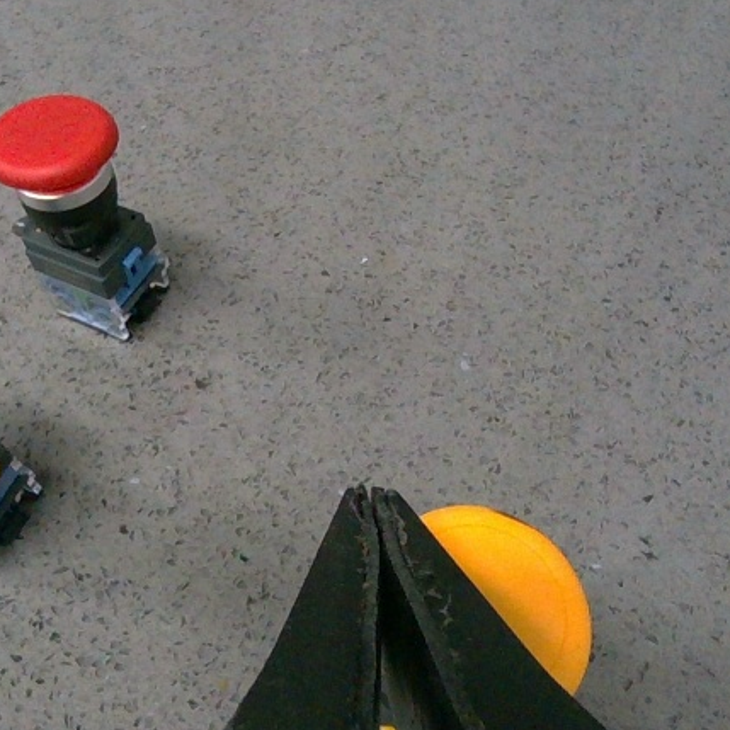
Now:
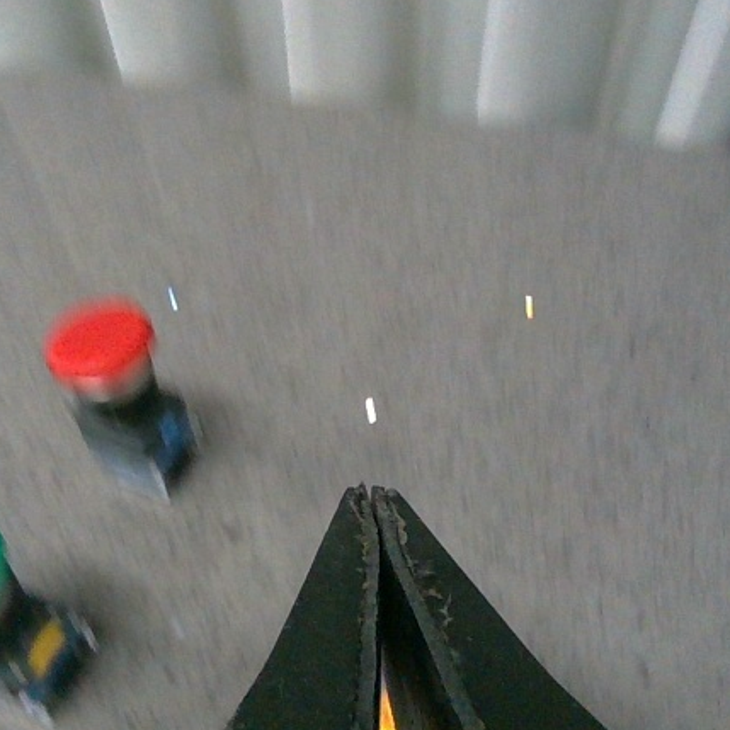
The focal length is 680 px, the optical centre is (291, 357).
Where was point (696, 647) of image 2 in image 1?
[705, 525]
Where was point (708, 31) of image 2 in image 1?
out of view
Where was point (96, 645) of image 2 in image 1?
[39, 491]
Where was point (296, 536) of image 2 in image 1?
[274, 389]
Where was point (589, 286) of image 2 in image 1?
[616, 143]
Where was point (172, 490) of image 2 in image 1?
[133, 329]
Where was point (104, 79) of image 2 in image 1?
out of view
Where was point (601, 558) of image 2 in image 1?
[610, 430]
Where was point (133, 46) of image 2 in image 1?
out of view
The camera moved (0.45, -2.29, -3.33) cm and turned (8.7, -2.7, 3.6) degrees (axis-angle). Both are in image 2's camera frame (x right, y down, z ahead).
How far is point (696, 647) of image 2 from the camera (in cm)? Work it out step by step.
Match in image 1: (705, 525)
Lens distortion: small
With the camera's turn undone = (705, 525) rotated by (-8.7, 2.7, -3.6) degrees = (786, 617)
Disparity in x = 786 - 696 = 90 px
Pixels from centre = 786 - 291 = 495 px
Depth = (focal length * move right - pixels from centre * move ahead) / disparity = (680 * 0.45 - 495 * (-3.33)) / 90 = (306 - (-1648.35)) / 90 = 1954.35 / 90 = 21.7 cm
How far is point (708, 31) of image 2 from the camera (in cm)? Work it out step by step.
Match in image 1: out of view, so can't triangulate
Depth by eye ~ 37.7 cm
